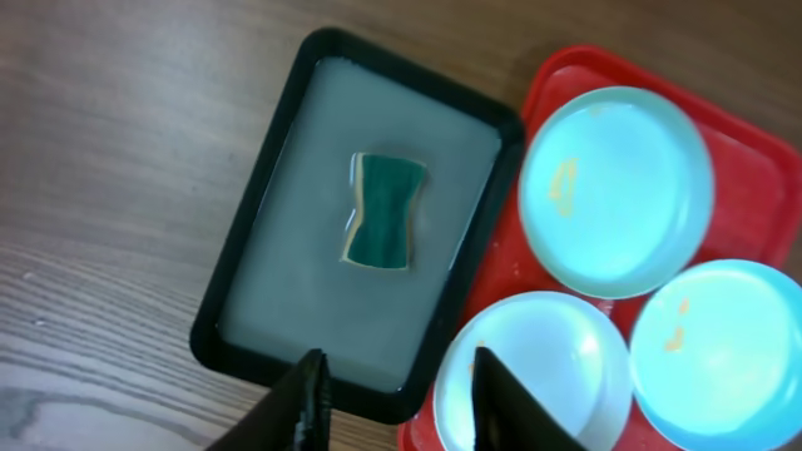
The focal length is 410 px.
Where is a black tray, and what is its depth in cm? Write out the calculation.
Pixel: (295, 295)
Edge pixels: (247, 188), (473, 275)
Apparent size = √((473 - 247)² + (275 - 188)²) = 242 px
Real size ≈ 18.9 cm
Depth = focal length · real size / apparent size = 410 · 18.9 / 242 = 32.0 cm
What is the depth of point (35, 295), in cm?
31.2
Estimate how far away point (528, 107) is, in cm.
34.9
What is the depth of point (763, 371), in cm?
39.5
